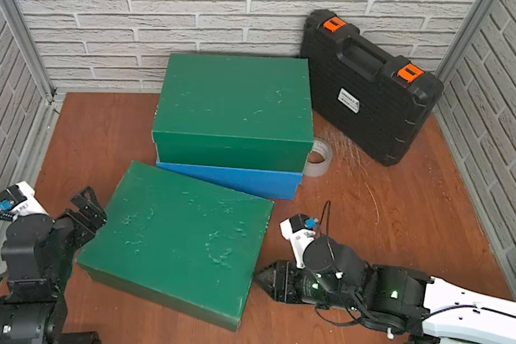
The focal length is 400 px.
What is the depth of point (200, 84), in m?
0.923
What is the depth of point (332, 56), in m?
1.005
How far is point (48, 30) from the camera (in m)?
1.108
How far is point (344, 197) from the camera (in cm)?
101.5
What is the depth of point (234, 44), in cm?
114.3
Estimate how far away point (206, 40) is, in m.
1.136
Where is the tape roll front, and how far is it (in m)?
(318, 168), 1.047 m
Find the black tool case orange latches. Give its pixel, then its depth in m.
(359, 88), 0.992 m
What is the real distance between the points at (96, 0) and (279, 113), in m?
0.566
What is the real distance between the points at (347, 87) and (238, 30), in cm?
33.5
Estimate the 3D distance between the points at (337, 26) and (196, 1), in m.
0.362
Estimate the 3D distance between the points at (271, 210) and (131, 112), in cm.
54.2
